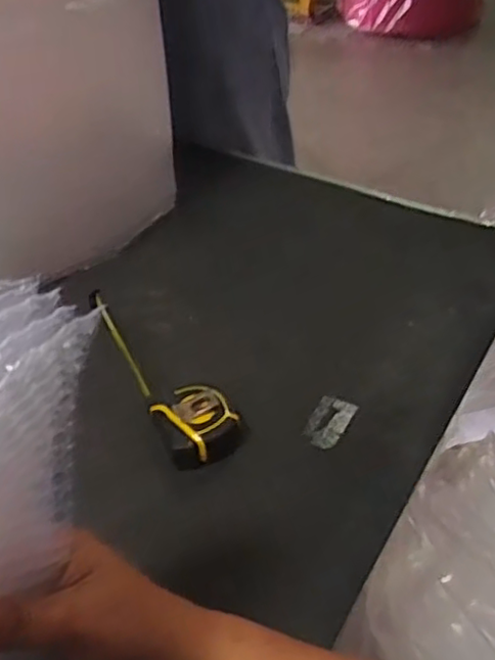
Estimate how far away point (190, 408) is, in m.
0.53
